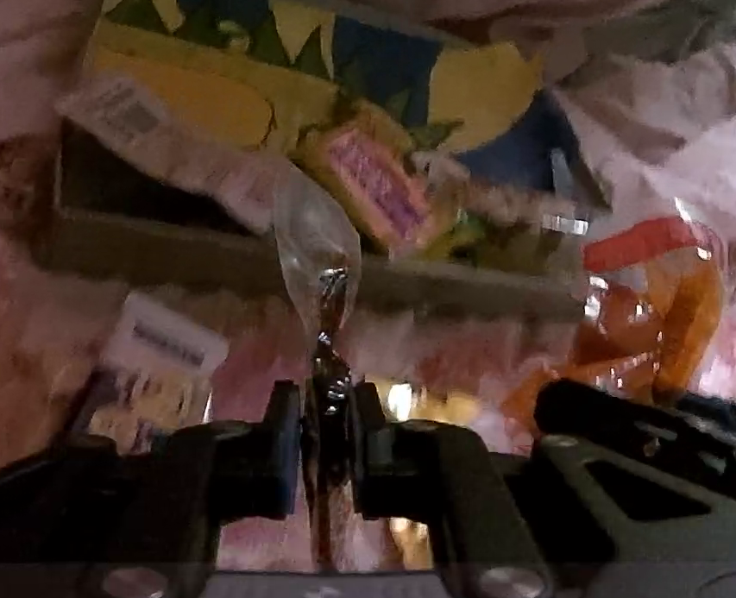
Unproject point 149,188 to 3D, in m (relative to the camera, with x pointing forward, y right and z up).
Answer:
(0.264, -0.095, 0.047)

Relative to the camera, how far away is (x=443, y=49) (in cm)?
50.6

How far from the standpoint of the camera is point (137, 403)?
0.705 feet

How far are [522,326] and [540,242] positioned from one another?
5.1cm

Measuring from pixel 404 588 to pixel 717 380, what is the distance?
1.483ft

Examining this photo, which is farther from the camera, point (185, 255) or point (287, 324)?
point (287, 324)

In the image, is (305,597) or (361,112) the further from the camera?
(361,112)

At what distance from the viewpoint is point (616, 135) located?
23.83 inches

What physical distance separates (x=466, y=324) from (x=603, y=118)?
377 mm

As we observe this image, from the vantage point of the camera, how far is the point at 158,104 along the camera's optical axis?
33.6 cm

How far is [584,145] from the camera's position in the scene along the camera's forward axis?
47.6 centimetres

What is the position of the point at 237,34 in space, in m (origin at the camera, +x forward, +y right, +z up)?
(0.425, -0.092, 0.189)

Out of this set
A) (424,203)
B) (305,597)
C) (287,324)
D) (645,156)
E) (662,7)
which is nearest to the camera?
(305,597)

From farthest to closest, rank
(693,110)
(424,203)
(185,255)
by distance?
(693,110) > (424,203) > (185,255)

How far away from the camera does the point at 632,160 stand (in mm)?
475

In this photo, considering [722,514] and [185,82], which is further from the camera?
[185,82]

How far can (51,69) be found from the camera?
299mm

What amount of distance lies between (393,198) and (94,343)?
174 millimetres

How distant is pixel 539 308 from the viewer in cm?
37.8

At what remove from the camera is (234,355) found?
282 mm

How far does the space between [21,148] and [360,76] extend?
0.893 feet

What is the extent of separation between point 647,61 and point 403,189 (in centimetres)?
56.5

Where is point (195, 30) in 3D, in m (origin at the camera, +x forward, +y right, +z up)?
(0.408, -0.120, 0.187)
